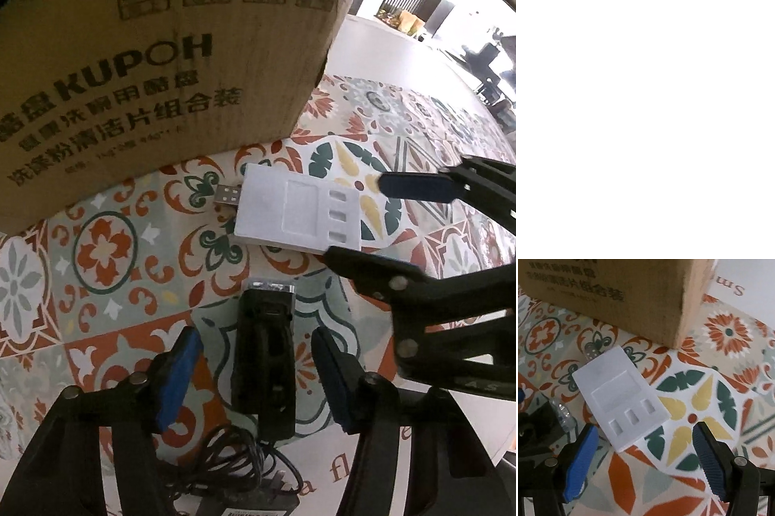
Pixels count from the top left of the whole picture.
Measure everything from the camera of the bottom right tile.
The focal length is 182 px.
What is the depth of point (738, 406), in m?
0.145
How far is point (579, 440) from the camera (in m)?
0.096
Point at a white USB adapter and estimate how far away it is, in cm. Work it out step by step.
Pixel: (619, 396)
Endpoints: (593, 414), (646, 381)
Size in pixels = √((646 − 593)² + (414 − 381)²) = 62 px
Physical size ≈ 4.8 cm
Depth = focal length × physical size ÷ size in pixels = 182 × 4.8 ÷ 62 = 14.1 cm
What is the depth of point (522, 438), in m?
0.111
